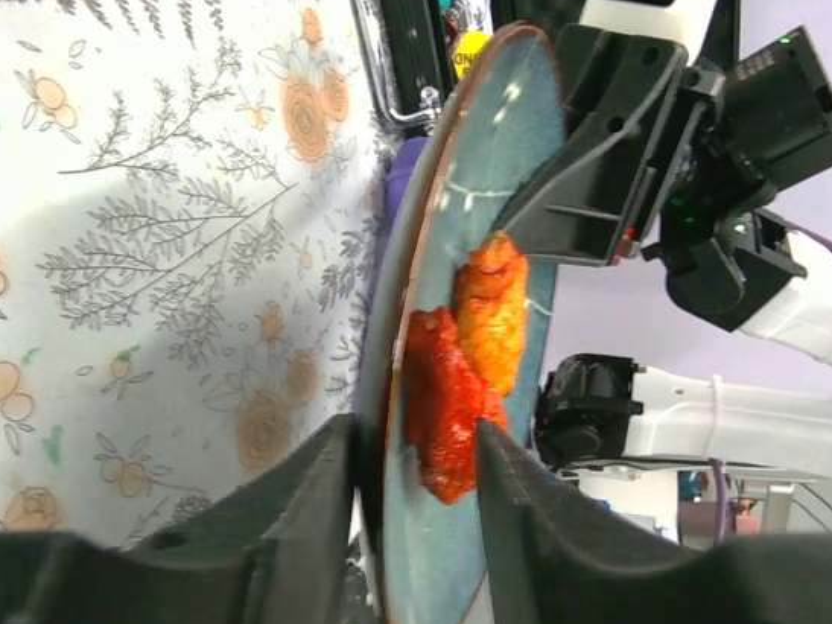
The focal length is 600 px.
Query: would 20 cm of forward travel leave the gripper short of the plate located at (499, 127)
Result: nope
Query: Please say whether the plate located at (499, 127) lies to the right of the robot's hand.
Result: yep
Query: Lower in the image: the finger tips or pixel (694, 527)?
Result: pixel (694, 527)
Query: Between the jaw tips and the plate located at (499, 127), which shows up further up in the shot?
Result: the plate located at (499, 127)
